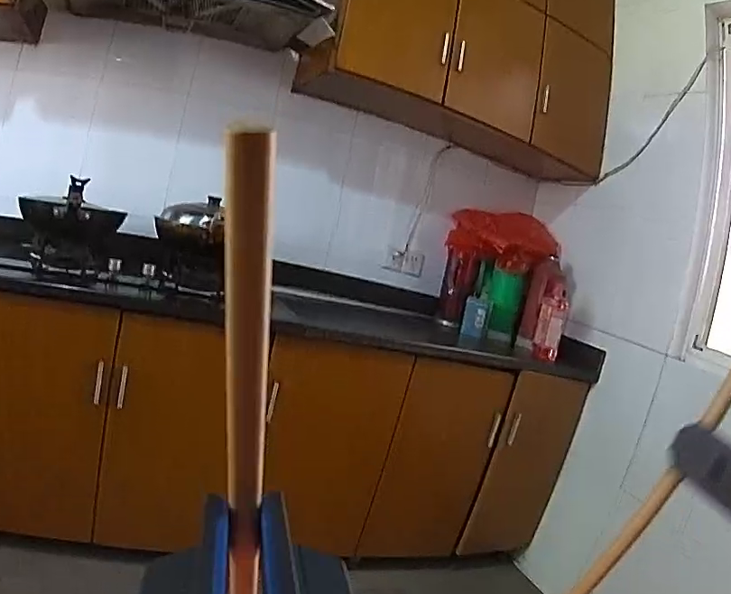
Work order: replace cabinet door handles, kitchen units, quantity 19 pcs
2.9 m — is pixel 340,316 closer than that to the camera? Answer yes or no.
Yes.
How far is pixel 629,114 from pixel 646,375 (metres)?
The real-world distance between pixel 629,114 and pixel 646,375 is approximately 0.98 m.
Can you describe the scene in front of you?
I'm in a kitchen with wooden cabinets above and below a dark countertop. Cookware sits on the stove to the left, and some containers and bottles are gathered near the right corner, partly under a red plastic bag. My gripper is holding a wooden stick upright, and another stick is visible at the lower right.
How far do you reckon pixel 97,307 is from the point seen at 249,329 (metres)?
From pixel 97,307 to the point seen at 249,329 it is 1.26 m.
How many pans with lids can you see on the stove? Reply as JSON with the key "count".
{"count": 2}
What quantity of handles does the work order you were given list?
19 pcs
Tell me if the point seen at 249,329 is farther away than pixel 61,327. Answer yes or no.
No.
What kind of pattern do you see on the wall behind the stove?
It is covered in pale, glossy tiles with thin seams between them.
